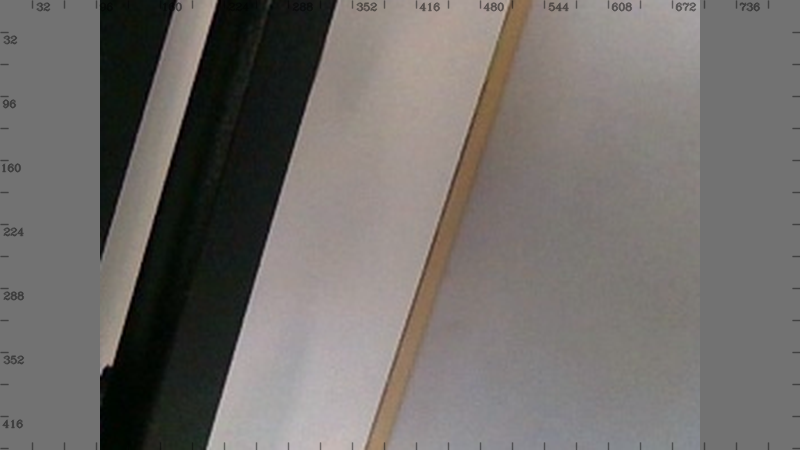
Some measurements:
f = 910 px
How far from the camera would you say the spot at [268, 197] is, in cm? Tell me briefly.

The depth is 9.8 cm.

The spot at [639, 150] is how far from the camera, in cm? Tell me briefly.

I'd estimate 24.5 cm.

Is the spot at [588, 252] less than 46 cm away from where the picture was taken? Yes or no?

Yes.

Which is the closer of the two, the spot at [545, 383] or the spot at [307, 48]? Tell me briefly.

The spot at [307, 48] is in front.

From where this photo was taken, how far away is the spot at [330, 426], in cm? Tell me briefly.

The depth is 23.4 cm.

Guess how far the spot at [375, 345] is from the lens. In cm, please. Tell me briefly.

Its depth is about 24.3 cm.

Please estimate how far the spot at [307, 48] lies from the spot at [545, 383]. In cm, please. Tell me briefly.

I'd say 17.5 cm.

